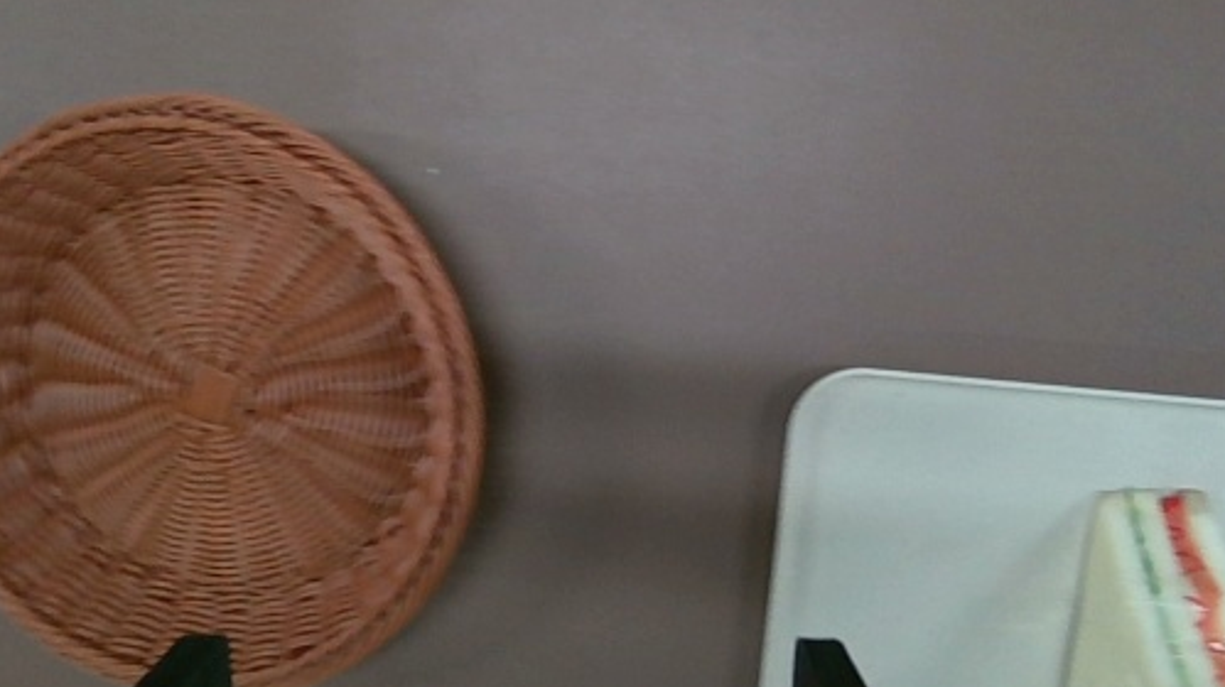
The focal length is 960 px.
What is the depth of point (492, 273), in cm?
48.0
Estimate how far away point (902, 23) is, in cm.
44.4
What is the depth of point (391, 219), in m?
0.42
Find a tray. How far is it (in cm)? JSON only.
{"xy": [936, 491], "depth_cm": 47.2}
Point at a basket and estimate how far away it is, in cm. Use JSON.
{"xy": [187, 374], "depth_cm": 48.9}
